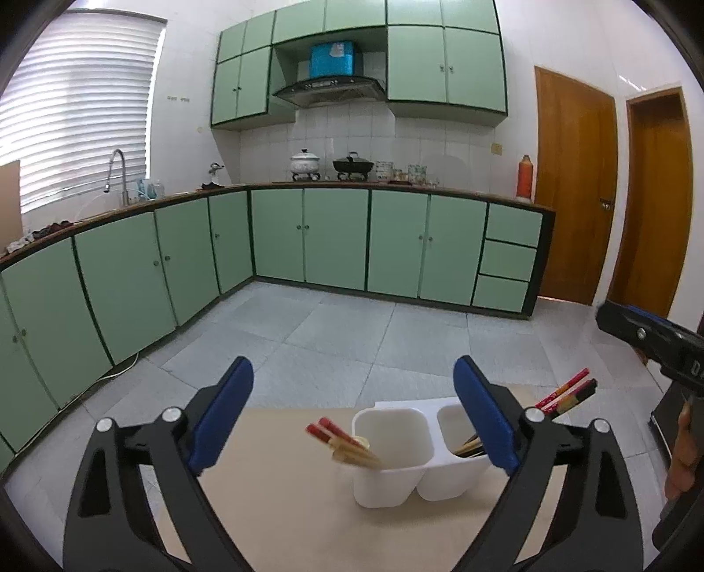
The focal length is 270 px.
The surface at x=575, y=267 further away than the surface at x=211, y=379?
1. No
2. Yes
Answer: 2
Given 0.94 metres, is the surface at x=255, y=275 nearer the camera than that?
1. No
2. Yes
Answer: 1
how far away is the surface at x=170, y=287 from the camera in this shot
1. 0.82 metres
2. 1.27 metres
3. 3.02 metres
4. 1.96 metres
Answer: 2
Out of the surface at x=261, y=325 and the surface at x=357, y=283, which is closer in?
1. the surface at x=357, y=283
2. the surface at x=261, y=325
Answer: 2
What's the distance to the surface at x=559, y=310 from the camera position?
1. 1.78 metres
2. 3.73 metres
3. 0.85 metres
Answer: 1
